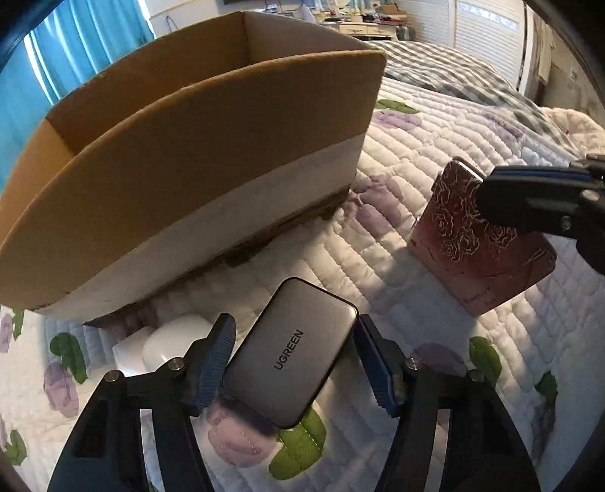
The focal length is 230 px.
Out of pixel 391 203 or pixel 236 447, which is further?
pixel 391 203

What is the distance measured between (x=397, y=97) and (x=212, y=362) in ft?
0.88

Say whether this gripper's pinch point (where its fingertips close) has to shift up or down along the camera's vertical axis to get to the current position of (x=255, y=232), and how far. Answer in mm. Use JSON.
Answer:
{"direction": "up", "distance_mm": 49}

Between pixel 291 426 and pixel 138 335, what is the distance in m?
0.10

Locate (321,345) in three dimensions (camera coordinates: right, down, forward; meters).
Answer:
(0.012, 0.037, 0.093)

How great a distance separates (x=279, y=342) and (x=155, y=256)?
0.07 m

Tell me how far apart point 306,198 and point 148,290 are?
0.328 feet

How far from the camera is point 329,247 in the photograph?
144 mm

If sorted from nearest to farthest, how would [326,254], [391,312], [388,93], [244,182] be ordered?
[244,182], [391,312], [326,254], [388,93]

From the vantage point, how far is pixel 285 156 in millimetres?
85

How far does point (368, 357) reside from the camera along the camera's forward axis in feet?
0.29

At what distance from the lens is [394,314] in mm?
118

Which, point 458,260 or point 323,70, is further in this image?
point 458,260

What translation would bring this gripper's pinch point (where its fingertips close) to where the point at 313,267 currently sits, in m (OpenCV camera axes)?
(0.012, -0.030, 0.009)

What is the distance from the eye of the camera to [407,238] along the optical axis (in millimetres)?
128

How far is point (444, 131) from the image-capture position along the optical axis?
5.41 inches

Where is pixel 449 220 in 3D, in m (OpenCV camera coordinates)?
(0.068, -0.017, 0.085)

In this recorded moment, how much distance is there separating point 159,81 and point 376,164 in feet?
0.68

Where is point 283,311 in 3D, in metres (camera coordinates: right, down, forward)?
(-0.005, 0.023, 0.102)

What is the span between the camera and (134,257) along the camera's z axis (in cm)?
8.2

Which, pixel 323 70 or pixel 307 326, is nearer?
pixel 323 70

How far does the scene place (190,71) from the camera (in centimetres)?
14.9

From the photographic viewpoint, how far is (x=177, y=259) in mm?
102

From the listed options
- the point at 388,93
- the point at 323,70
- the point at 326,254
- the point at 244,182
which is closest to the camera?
the point at 323,70

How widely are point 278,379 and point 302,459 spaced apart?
54 millimetres

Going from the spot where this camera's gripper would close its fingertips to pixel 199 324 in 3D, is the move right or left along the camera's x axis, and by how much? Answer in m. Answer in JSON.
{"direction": "left", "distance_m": 0.052}

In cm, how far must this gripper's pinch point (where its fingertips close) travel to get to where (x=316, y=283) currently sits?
2.5
